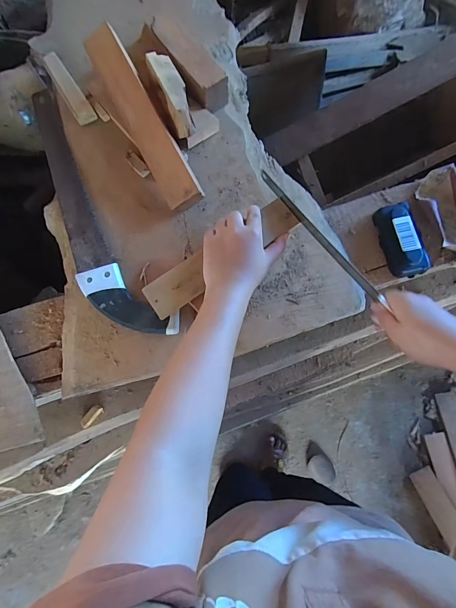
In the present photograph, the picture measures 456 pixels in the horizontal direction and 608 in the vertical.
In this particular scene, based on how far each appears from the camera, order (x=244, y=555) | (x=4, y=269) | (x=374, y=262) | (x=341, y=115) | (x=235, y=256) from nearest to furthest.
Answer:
(x=244, y=555)
(x=235, y=256)
(x=374, y=262)
(x=341, y=115)
(x=4, y=269)

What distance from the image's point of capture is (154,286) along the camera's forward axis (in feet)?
1.401

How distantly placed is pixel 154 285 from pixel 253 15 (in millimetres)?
817

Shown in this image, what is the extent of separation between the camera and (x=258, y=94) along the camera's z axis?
0.723 metres

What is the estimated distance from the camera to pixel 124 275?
1.586 feet

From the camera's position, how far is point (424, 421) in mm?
1200

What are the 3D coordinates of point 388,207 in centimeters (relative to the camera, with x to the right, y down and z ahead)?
(23.1, -13.9, 47.9)

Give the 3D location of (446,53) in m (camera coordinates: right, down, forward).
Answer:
(0.386, -0.443, 0.588)

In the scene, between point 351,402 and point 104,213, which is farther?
point 351,402

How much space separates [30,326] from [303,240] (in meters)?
0.423

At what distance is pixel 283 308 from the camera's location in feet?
1.502

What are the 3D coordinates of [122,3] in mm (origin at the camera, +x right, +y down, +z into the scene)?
(-205, -582, 645)

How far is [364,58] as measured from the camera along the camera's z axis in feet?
2.762

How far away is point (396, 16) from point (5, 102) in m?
0.920

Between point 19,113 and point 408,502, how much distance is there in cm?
152.7

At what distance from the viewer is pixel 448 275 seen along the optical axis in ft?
1.908

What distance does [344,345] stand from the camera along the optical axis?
59.8 centimetres

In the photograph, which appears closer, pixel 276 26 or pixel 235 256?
pixel 235 256

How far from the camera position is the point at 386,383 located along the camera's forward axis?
125.7cm

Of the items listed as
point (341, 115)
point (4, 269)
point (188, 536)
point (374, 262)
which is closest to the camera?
point (188, 536)

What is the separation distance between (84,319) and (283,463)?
94.1 centimetres

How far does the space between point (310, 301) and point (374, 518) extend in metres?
0.355

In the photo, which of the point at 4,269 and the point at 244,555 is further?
the point at 4,269
